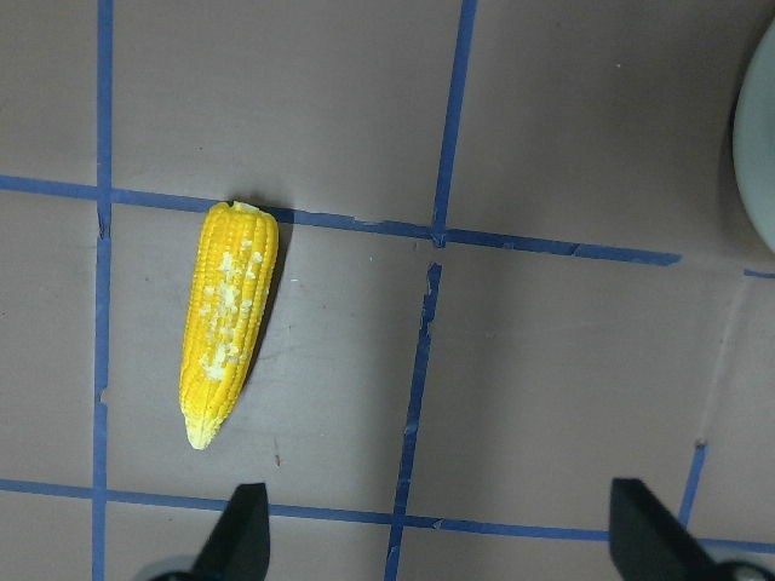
### the corn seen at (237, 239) less than 400 millimetres from the end effector fingertips
Yes.

